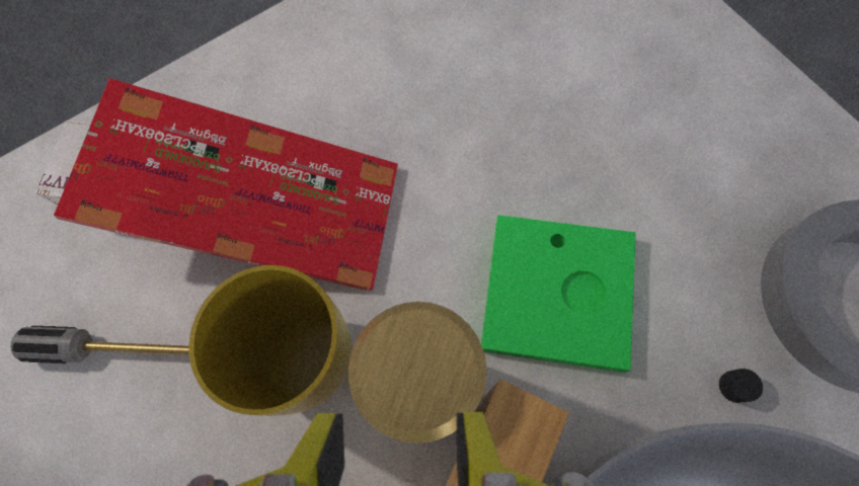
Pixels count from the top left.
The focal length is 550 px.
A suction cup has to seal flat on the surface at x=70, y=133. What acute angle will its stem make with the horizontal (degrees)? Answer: 90
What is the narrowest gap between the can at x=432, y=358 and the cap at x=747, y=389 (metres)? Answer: 0.14
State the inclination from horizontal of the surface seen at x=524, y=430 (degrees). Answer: 0
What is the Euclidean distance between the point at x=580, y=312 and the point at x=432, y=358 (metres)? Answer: 0.16
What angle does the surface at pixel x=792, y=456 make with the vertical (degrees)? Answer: 15
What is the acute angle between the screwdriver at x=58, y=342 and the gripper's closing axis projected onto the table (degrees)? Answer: 3
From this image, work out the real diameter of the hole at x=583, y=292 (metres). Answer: 0.03
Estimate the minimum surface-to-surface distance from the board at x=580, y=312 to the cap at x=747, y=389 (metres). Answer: 0.05
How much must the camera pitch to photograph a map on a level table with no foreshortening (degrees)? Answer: 19
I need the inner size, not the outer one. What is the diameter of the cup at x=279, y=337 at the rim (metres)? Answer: 0.07
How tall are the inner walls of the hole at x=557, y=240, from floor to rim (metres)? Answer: 0.01
